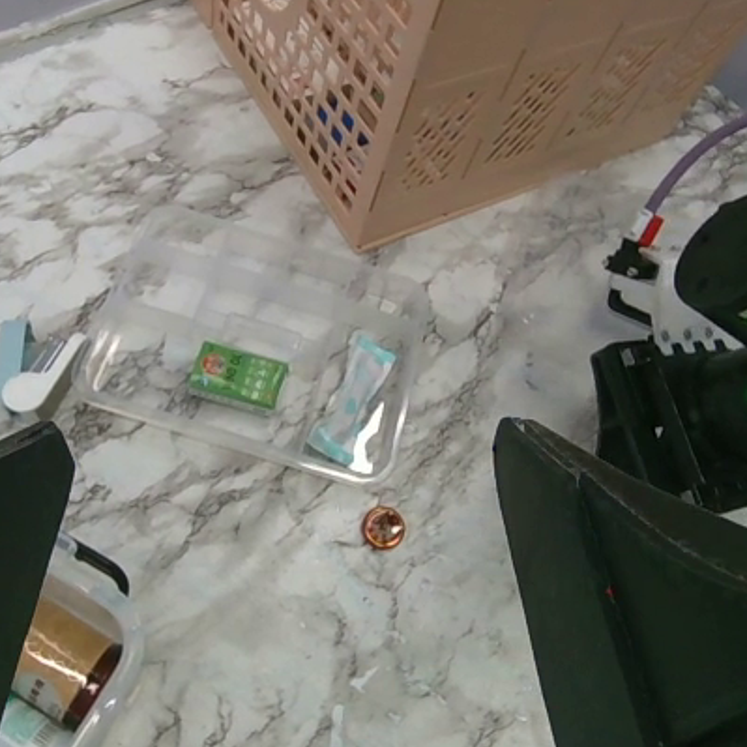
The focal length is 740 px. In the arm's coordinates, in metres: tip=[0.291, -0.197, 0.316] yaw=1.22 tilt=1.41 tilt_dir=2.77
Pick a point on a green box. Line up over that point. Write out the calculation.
Green box: pixel (231, 377)
Going straight down, the gripper lands at: (219, 652)
Offset right in the picture ≈ -0.003 m
Offset up in the picture ≈ 0.157 m
Picture right, in the arm's axes = (cos(yaw), sin(yaw)) = (cos(1.22), sin(1.22)) = (0.344, 0.939)
Picture up, in the arm's axes = (-sin(yaw), cos(yaw)) = (-0.939, 0.344)
Move = offset right * picture right + offset up * picture up = -0.003 * (0.344, 0.939) + 0.157 * (-0.939, 0.344) = (-0.148, 0.051) m
Target = tip + move = (0.291, -0.197) + (-0.148, 0.051) = (0.143, -0.146) m
Length of the move = sqrt((-0.148)^2 + 0.051^2) = 0.157 m
Lined up before the move (within 0.02 m)? 0.157 >= 0.02, so no
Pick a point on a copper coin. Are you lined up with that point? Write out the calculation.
Copper coin: pixel (386, 527)
Going straight down, the gripper lands at: (219, 652)
Offset right in the picture ≈ 0.097 m
Offset up in the picture ≈ 0.073 m
Picture right, in the arm's axes = (cos(yaw), sin(yaw)) = (cos(1.22), sin(1.22)) = (0.344, 0.939)
Picture up, in the arm's axes = (-sin(yaw), cos(yaw)) = (-0.939, 0.344)
Move = offset right * picture right + offset up * picture up = 0.097 * (0.344, 0.939) + 0.073 * (-0.939, 0.344) = (-0.035, 0.116) m
Target = tip + move = (0.291, -0.197) + (-0.035, 0.116) = (0.256, -0.081) m
Length of the move = sqrt((-0.035)^2 + 0.116^2) = 0.121 m
Lined up (within 0.02 m)? 0.121 >= 0.02, so no
